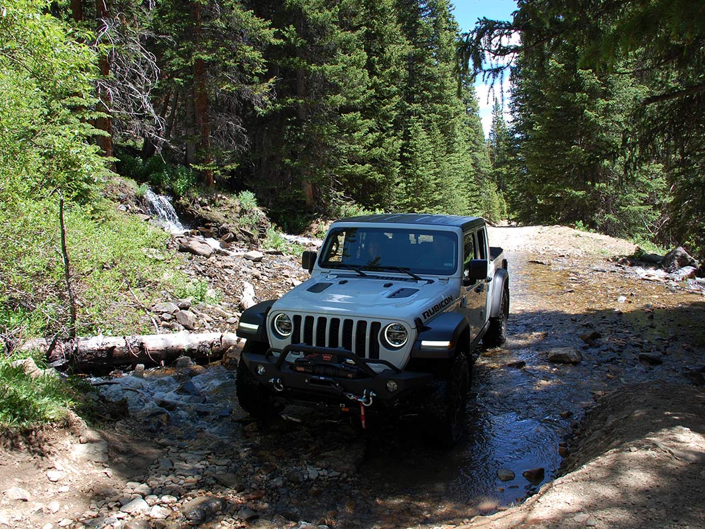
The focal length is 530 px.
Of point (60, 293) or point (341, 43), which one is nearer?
point (60, 293)

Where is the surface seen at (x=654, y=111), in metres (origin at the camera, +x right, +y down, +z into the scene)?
(6.56, -3.34, 11.36)

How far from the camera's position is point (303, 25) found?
21442 millimetres

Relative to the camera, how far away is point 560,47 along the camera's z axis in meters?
8.15

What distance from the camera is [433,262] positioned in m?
6.28

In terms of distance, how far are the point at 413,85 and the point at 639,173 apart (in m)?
14.9

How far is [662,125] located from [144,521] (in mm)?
8954

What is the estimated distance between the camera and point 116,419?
5.72 m

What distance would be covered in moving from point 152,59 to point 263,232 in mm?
6799

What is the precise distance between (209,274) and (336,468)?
874 centimetres

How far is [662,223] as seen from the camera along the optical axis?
28284mm

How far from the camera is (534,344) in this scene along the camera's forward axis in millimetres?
9265

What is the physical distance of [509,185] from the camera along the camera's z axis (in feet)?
148

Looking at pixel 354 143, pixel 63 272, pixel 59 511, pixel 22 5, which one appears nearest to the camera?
pixel 59 511

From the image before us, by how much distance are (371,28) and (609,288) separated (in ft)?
66.4

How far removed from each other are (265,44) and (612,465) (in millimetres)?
19604

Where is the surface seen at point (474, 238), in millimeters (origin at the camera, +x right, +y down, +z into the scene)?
(1644, -346, 7085)

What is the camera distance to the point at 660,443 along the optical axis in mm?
4470

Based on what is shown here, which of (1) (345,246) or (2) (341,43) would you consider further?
(2) (341,43)

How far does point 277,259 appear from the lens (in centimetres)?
1652

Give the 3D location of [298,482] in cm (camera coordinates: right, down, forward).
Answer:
(-49, 197, 474)

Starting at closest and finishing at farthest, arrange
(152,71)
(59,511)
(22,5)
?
(59,511) < (22,5) < (152,71)

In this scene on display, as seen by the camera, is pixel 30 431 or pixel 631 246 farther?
pixel 631 246
